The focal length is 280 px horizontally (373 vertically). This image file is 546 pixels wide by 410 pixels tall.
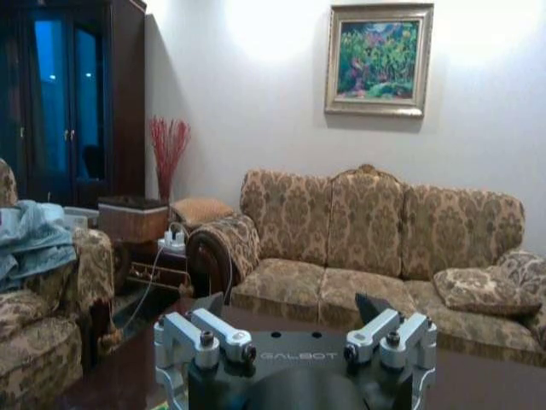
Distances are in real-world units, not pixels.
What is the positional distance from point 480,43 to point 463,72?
0.586 feet

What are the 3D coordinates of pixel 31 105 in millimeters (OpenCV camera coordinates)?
(-2276, -724, 2556)

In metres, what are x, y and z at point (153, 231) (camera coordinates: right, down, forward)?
(-0.914, 0.126, 2.045)

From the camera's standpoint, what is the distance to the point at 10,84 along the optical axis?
101.68 inches

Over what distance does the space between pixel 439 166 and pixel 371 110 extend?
2.100 feet

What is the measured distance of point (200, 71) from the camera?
2587 millimetres

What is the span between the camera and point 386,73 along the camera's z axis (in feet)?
7.377

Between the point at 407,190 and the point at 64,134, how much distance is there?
2968 millimetres

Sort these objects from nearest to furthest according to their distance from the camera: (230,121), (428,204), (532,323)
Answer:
(532,323) < (428,204) < (230,121)

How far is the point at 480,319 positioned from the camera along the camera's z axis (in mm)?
1433

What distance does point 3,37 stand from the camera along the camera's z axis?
8.325 ft

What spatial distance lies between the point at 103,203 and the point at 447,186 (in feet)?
8.695

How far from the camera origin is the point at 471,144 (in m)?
2.147

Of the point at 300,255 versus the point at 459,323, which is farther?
the point at 300,255

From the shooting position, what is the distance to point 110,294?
1.313 metres

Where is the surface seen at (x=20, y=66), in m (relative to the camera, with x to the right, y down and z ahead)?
(-2.356, -0.984, 2.530)

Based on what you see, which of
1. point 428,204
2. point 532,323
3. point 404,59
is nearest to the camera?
point 532,323

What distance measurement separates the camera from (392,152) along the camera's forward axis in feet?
7.497

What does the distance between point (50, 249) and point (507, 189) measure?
2.927 m

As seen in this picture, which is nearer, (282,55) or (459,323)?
(459,323)

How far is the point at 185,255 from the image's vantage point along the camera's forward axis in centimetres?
186.8

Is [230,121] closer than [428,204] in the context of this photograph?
No

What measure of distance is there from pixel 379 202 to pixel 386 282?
0.461m
